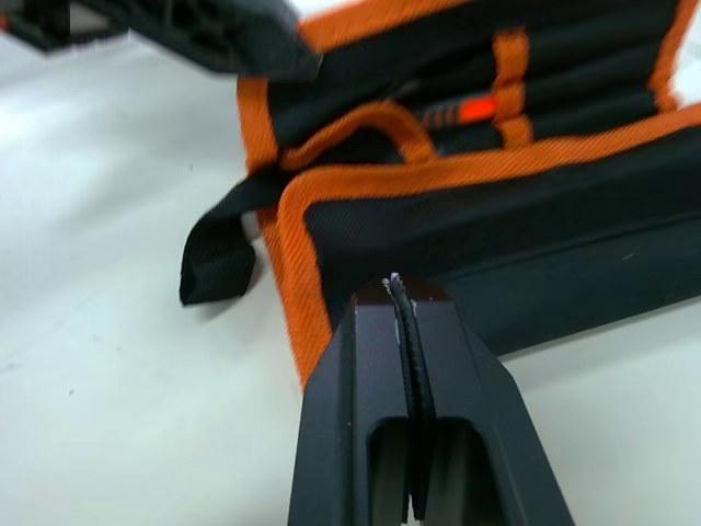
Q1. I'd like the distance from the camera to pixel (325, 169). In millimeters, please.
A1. 132 mm

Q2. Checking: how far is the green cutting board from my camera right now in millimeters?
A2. I don't see any green cutting board in this image.

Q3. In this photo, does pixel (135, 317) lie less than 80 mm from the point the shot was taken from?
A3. nope

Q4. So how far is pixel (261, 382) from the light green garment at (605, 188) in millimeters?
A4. I'd need a view that shows the light green garment, and this one doesn't.

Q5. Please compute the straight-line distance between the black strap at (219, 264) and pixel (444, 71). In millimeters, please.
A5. 96 mm

